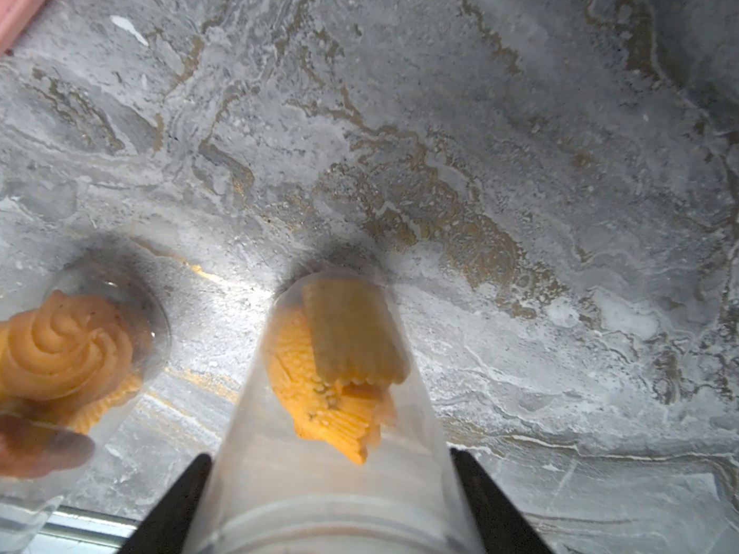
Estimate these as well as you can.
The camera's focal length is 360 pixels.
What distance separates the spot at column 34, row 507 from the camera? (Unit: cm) About 9.6 cm.
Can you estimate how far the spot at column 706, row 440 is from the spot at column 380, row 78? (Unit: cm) About 24.3 cm.
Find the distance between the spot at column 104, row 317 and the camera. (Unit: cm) About 13.0 cm.
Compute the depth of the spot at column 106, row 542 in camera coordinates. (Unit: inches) About 7.9 in.
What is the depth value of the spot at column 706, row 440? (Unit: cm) About 20.9 cm.
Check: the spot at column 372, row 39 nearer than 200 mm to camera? Yes.
